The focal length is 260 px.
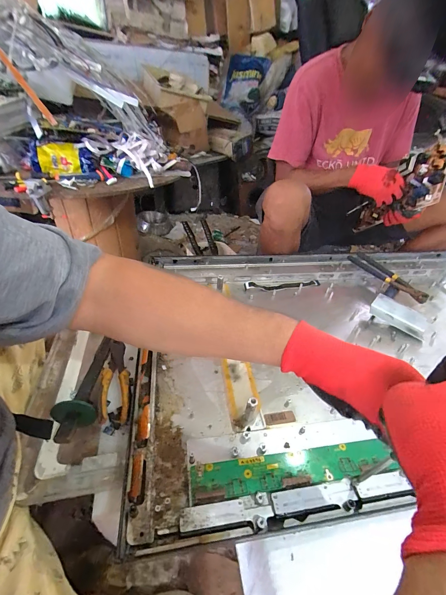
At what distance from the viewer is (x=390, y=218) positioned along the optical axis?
82.1 centimetres

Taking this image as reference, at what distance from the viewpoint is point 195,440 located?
391 millimetres

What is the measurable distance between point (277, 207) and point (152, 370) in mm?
496

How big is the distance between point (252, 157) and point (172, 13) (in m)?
0.841

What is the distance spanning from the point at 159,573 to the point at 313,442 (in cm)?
41.2

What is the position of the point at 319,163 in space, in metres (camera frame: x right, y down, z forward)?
(0.341, -0.471, 0.932)

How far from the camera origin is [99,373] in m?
0.461

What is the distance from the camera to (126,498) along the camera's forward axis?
31.8 centimetres

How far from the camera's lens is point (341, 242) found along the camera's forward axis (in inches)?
40.87

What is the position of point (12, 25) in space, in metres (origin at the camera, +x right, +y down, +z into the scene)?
(-0.558, -0.721, 0.701)

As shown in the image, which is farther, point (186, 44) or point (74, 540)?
point (186, 44)

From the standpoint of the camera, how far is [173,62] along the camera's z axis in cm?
159.3

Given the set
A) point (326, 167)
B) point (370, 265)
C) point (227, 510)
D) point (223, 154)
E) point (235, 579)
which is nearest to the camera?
point (227, 510)

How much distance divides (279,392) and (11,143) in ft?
2.969

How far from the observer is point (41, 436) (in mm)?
332

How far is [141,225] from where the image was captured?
144.5 centimetres

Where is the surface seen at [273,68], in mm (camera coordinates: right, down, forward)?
(350, -1574, 1815)

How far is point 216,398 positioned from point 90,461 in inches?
7.96

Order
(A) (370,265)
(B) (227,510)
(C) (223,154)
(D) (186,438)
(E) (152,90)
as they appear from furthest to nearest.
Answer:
(C) (223,154) → (E) (152,90) → (A) (370,265) → (D) (186,438) → (B) (227,510)

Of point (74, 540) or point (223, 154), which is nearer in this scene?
point (74, 540)

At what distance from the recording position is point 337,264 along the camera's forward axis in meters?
0.814

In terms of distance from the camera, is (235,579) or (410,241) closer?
(235,579)

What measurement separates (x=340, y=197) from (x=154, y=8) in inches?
64.12
